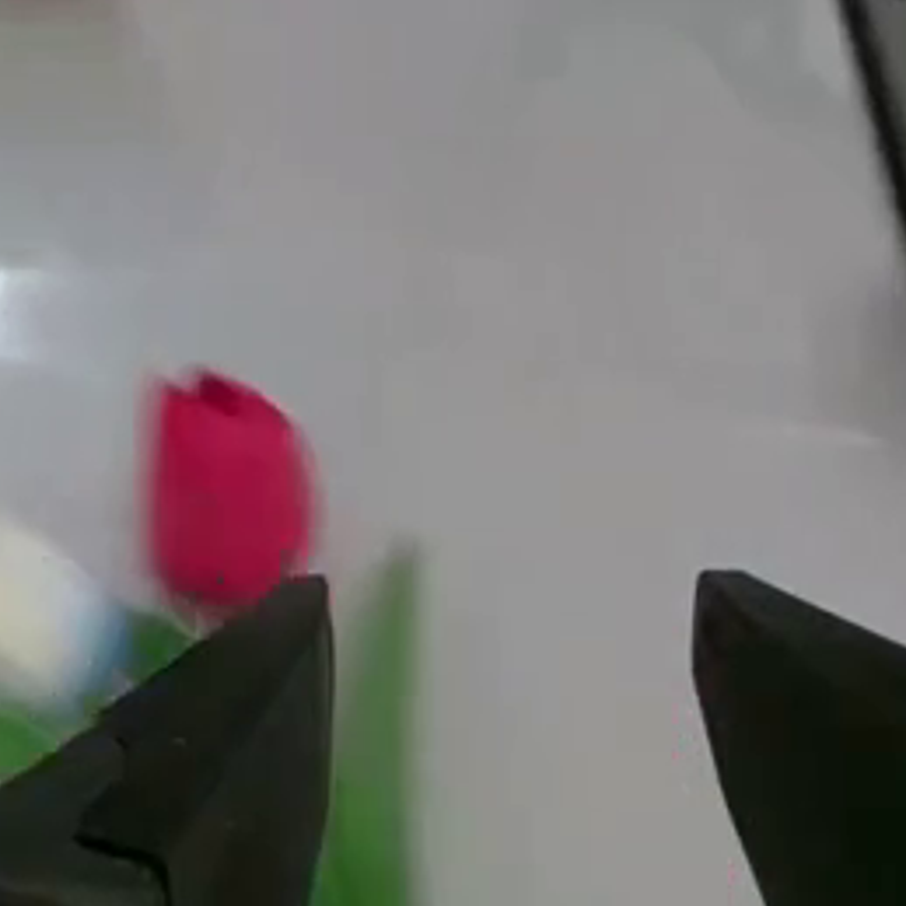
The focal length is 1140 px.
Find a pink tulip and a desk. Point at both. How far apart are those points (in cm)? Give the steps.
Pink tulip: pixel (225, 484), depth ≈ 21.8 cm
Desk: pixel (494, 218), depth ≈ 30.9 cm
Gap across the image ≈ 9.1 cm
Depth gap = 30.9 - 21.8 = 9.1 cm
Total distance = sqrt(gap across the image^2 + depth gap^2) = sqrt(9.1^2 + 9.1^2) = 12.9 cm
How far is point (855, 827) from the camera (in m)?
0.075
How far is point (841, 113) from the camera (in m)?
0.364
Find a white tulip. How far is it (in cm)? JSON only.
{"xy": [1, 603], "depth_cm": 19.9}
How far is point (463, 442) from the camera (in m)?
0.275
